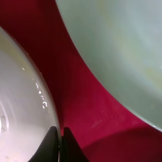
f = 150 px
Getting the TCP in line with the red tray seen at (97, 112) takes 25 mm right and 13 mm up.
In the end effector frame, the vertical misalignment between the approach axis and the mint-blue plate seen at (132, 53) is 53 mm up.
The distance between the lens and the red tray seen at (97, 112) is 94 mm.
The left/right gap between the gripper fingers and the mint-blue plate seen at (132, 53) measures 36 mm right.
